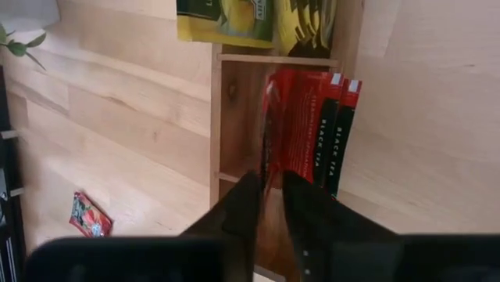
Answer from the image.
Prompt: How far to the side of the end effector does the red sachet @ (92, 222) lie? I need it in centimeters.
Response: About 23.1 cm left.

